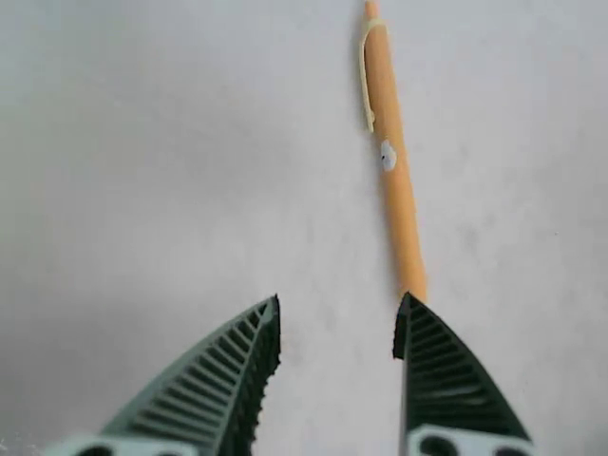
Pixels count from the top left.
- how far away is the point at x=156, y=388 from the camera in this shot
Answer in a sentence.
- The point at x=156, y=388 has a depth from the camera of 89 mm.
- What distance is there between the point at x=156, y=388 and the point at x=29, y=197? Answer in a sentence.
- From the point at x=156, y=388 to the point at x=29, y=197 it is 160 mm.
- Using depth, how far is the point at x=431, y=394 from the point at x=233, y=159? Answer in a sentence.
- In the real scene, the point at x=431, y=394 and the point at x=233, y=159 are separated by 146 mm, point to point.
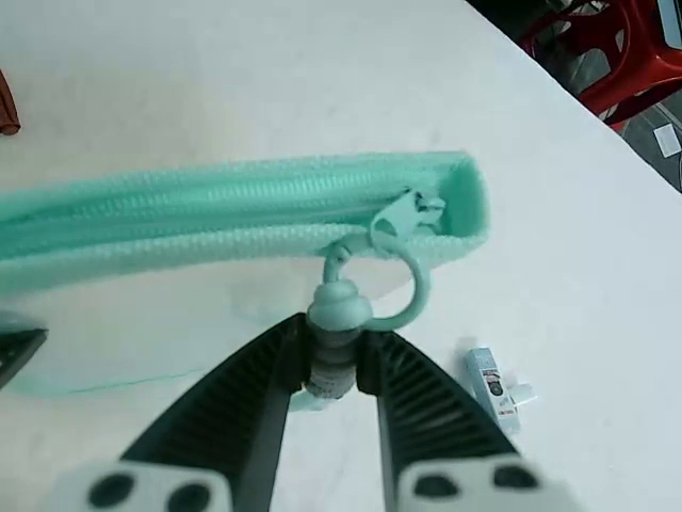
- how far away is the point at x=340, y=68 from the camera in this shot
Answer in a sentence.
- The point at x=340, y=68 has a depth from the camera of 354 mm.
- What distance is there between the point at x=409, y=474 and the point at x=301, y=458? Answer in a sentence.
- From the point at x=409, y=474 to the point at x=301, y=458 it is 253 mm.
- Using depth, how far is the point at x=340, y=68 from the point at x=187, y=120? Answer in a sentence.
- In the real scene, the point at x=340, y=68 and the point at x=187, y=120 are separated by 118 mm, point to point.
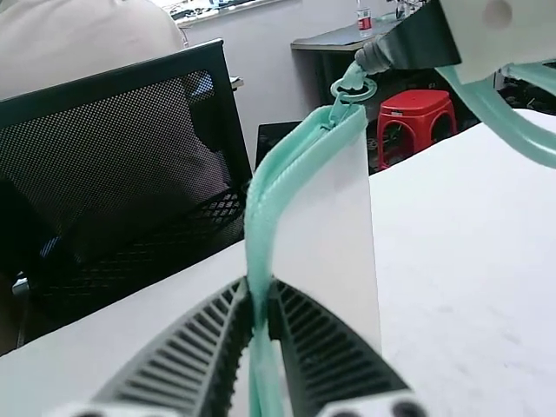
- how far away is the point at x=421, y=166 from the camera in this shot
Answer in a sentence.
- The point at x=421, y=166 has a depth from the camera of 481 mm.
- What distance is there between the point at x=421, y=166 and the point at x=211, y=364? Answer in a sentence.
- From the point at x=421, y=166 to the point at x=211, y=364 it is 440 mm.
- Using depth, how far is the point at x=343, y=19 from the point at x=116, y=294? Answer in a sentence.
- In the real scene, the point at x=343, y=19 and the point at x=116, y=294 are separated by 2282 mm, point to point.
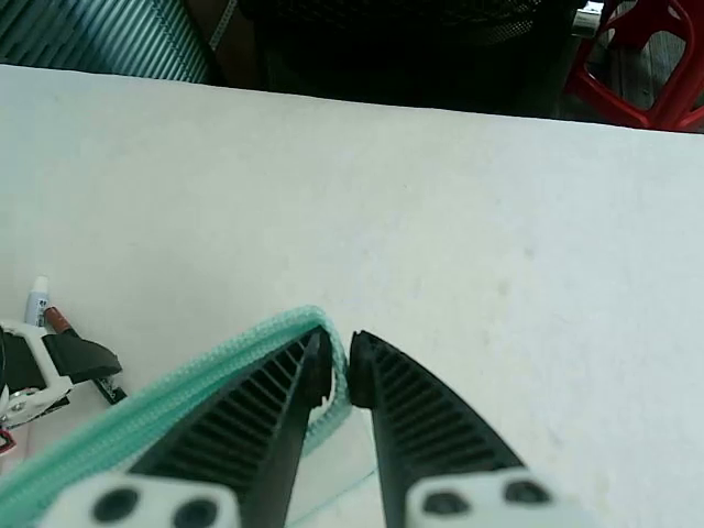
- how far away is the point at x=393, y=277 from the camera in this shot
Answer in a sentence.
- The point at x=393, y=277 has a depth from the camera of 355 mm.
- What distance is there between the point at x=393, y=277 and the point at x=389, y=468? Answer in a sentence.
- From the point at x=393, y=277 to the point at x=389, y=468 it is 261 mm.
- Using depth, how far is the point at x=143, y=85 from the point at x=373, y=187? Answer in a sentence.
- In the real scene, the point at x=143, y=85 and the point at x=373, y=187 are separated by 229 mm, point to point.
